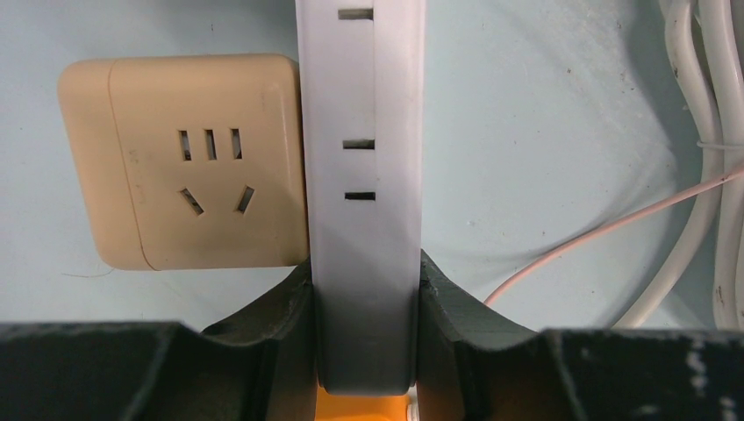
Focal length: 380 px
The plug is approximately 6 cm in width.
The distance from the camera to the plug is 9 cm.
